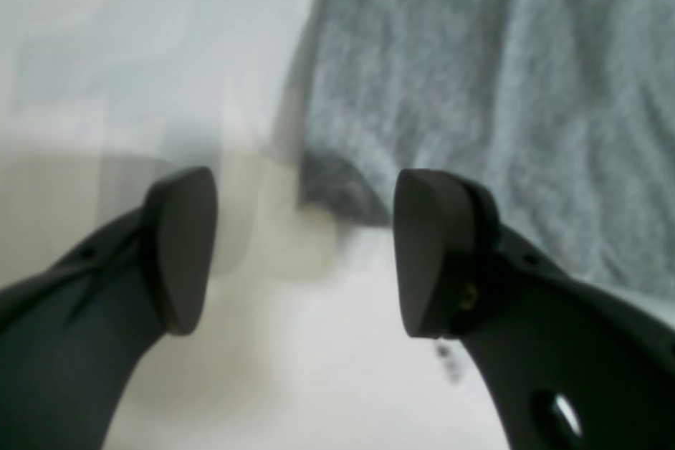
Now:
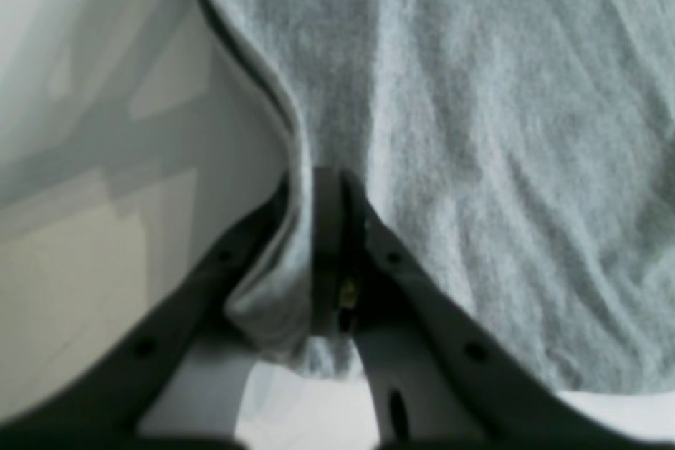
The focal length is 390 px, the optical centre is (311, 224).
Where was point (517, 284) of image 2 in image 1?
[641, 202]
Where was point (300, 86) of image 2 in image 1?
[461, 13]
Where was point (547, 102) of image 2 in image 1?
out of view
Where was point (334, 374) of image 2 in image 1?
hidden
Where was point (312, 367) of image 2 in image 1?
hidden
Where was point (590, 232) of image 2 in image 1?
out of view
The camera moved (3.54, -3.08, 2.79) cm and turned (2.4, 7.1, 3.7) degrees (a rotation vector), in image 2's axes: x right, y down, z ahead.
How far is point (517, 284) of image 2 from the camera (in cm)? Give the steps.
Same point in image 1: (641, 202)
Lens distortion: small
Without the rotation = (641, 202) rotated by (-2.4, -7.1, -3.7) degrees = (564, 202)
Parallax in y = 202 - 284 = -82 px
Pixels from centre = 202 - 224 = -22 px
Depth = (focal length * move down - pixels from centre * move ahead) / parallax = (390 * (-3.08) - (-22) * 2.79) / (-82) = (-1201.2 - (-61.38)) / (-82) = -1139.82 / (-82) = 13.9 cm
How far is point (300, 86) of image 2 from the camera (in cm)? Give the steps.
Same point in image 1: (461, 13)
Lens distortion: small
Without the rotation = (461, 13) rotated by (-2.4, -7.1, -3.7) degrees = (393, 34)
Parallax in x = 393 - 300 = 93 px
Pixels from centre = 393 - 311 = 82 px
Depth = (focal length * move right - pixels from centre * move ahead) / parallax = (390 * 3.54 - 82 * 2.79) / 93 = (1380.6 - 228.78) / 93 = 1151.82 / 93 = 12.4 cm
